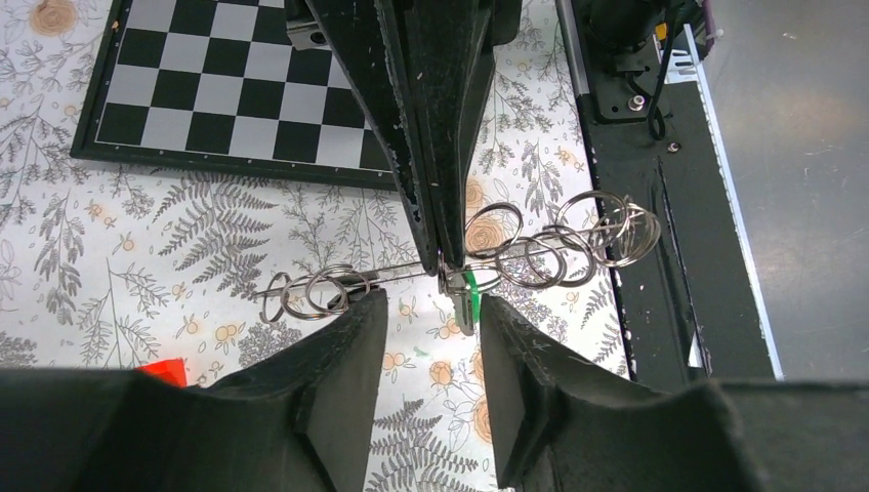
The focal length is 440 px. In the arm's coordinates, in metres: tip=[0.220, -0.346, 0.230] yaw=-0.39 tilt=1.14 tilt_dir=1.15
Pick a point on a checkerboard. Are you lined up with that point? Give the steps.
Checkerboard: pixel (215, 94)
Spot straight below the gripper: (419, 343)
Gap right in the picture ≈ -0.174 m
Gap up in the picture ≈ 0.202 m
Picture right, in the arm's axes = (cos(yaw), sin(yaw)) = (cos(-0.39), sin(-0.39)) = (0.925, -0.380)
Picture up, in the arm's axes = (-sin(yaw), cos(yaw)) = (0.380, 0.925)
Move = gap right * picture right + gap up * picture up = -0.174 * (0.925, -0.380) + 0.202 * (0.380, 0.925) = (-0.084, 0.253) m
Target = tip + move = (0.220, -0.346) + (-0.084, 0.253) = (0.136, -0.093) m
Distance to move = sqrt((-0.084)^2 + 0.253^2) = 0.267 m
Lined up (within 0.02 m)? 0.267 >= 0.02, so no
